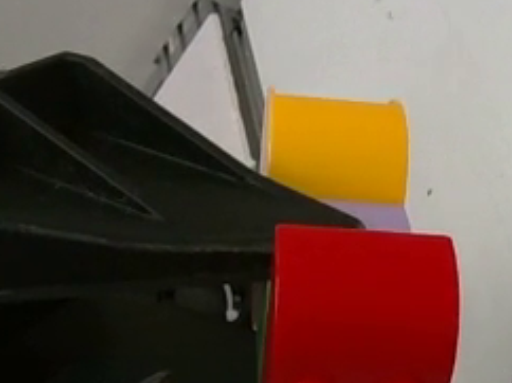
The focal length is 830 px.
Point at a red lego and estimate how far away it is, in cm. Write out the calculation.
Pixel: (364, 309)
Opposite edges: (265, 365), (449, 377)
Size in pixels = √((449 − 265)² + (377 − 365)²) = 184 px
Real size ≈ 3.1 cm
Distance from the camera = focal length × real size ÷ size in pixels = 830 × 3.1 ÷ 184 = 14.0 cm
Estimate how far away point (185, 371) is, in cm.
18.5
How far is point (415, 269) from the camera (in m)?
0.142
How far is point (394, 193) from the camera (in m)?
0.188
